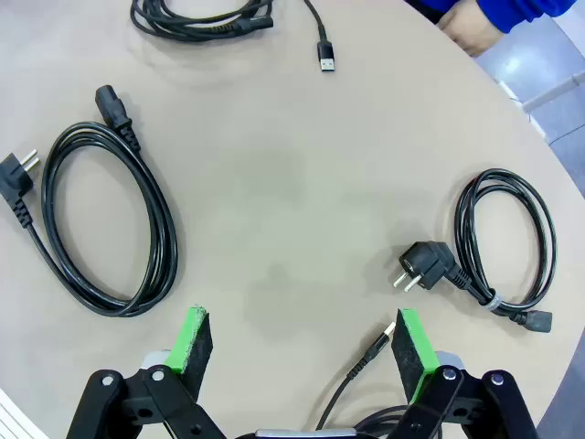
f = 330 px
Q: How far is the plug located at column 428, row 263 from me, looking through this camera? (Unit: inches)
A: Approximately 9.6 inches
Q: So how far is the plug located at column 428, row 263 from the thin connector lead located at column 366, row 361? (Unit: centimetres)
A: Approximately 9.3 centimetres
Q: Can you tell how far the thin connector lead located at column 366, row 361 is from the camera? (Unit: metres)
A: Approximately 0.247 metres
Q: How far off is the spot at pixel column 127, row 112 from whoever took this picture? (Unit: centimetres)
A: Approximately 24.3 centimetres
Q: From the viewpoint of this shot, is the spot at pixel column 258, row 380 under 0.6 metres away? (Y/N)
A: Y
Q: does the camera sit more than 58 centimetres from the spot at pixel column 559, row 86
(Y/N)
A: Y
